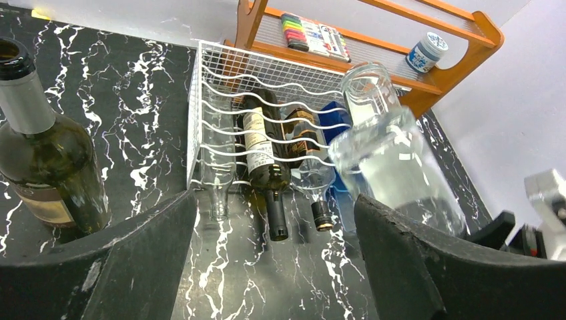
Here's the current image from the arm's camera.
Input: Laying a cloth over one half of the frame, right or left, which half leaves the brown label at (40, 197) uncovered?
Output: right
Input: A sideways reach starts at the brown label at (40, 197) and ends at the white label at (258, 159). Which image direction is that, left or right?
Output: right
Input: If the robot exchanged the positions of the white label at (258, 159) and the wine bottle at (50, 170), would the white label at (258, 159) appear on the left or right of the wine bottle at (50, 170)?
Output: left
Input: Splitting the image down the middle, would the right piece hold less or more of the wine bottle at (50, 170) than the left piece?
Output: less
